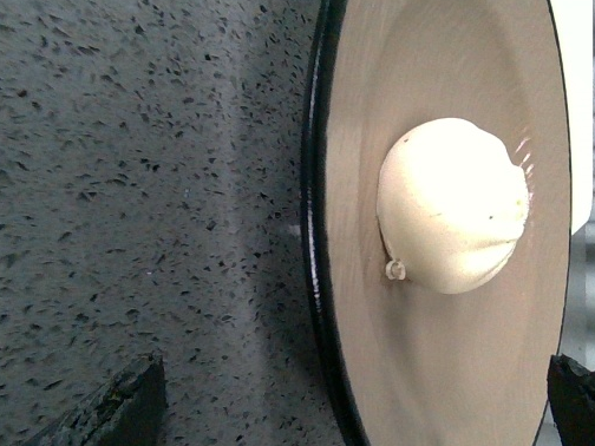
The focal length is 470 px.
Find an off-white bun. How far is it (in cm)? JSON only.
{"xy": [453, 194], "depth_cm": 13.7}
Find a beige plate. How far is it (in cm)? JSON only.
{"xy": [443, 385], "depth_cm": 18.4}
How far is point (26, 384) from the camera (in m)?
0.10
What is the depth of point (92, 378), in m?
0.11
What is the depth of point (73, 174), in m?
0.10
